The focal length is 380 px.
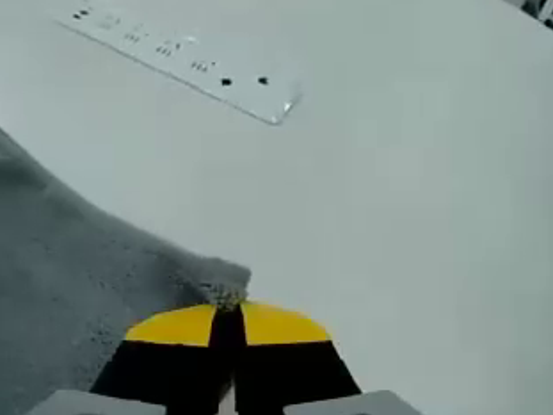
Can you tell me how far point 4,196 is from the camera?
0.219 metres

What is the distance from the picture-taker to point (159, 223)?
0.238m

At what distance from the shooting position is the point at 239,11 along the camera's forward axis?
38.4 cm

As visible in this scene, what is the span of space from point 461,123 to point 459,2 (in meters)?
0.341

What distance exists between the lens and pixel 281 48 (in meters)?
0.357

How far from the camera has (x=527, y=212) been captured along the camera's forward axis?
303mm

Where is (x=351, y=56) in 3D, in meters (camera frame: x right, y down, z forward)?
(0.083, -0.156, 0.373)

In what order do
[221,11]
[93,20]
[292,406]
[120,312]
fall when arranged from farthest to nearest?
[221,11], [93,20], [120,312], [292,406]

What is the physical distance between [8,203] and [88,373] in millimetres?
133

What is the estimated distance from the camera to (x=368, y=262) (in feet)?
0.829

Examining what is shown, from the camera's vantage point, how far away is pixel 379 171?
0.295 m

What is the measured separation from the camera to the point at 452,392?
21.2 cm

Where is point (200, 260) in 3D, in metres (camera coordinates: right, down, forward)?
(-0.046, 0.034, 0.229)

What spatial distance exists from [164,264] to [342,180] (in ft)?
0.472

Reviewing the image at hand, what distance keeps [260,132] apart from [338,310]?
14.9 centimetres

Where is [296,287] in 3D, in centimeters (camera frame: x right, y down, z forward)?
(1.3, 5.0, 23.4)

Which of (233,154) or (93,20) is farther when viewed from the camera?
(93,20)

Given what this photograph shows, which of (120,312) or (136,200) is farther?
(136,200)

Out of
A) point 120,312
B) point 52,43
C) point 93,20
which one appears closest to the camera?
point 120,312

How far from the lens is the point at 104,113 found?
0.275 metres

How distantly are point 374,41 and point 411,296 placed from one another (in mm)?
293

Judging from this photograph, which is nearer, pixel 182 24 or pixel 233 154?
pixel 233 154

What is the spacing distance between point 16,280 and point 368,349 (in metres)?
0.223
